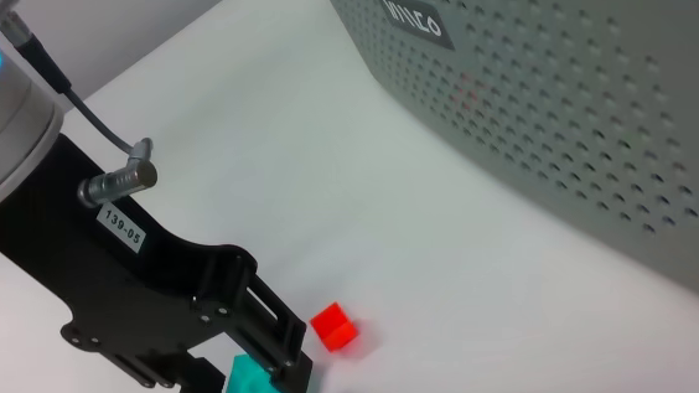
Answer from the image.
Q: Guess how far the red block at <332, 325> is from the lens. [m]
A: 0.332 m, roughly.
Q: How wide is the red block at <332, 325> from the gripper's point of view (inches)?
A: The red block at <332, 325>: about 0.6 in.
